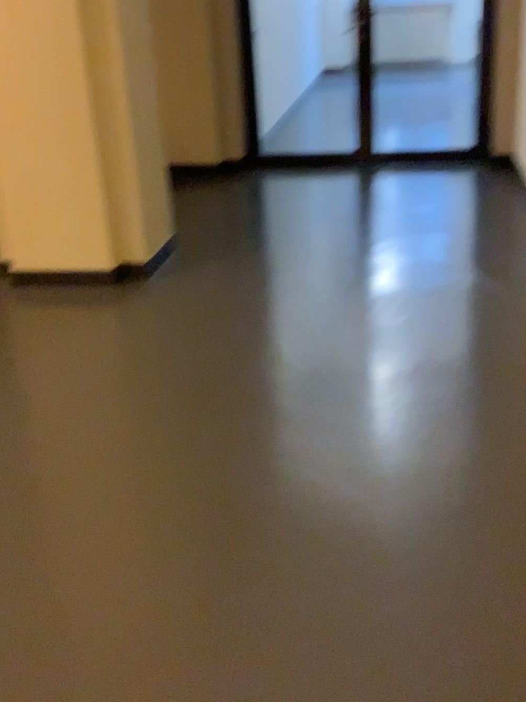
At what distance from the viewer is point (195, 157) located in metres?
4.43

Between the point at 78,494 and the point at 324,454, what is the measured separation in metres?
0.75

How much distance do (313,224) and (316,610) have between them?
112 inches

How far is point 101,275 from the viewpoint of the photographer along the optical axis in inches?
168

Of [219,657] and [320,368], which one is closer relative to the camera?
[219,657]

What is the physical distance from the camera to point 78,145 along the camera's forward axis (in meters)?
4.09

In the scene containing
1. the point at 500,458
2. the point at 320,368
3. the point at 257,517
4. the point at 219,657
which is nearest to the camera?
the point at 219,657

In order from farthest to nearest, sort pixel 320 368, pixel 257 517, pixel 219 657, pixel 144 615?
pixel 320 368, pixel 257 517, pixel 144 615, pixel 219 657

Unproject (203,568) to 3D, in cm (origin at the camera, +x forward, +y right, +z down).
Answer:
(217, -15, 55)

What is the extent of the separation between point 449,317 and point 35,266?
213 cm

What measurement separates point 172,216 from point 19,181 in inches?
37.6

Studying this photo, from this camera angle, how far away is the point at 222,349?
3.42 metres

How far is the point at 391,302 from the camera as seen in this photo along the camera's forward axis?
3.66 m

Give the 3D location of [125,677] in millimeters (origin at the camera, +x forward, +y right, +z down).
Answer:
(1890, -299, 708)

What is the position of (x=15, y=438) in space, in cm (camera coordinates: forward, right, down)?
(290, -84, 30)

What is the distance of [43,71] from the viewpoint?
12.9 feet

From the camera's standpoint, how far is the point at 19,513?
250cm

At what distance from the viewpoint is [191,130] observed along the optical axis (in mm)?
4365

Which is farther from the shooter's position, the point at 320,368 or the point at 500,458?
the point at 320,368

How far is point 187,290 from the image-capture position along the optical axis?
4012 mm

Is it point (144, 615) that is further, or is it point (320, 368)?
point (320, 368)

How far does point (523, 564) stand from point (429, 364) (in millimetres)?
1104

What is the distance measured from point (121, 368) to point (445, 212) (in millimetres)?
2220
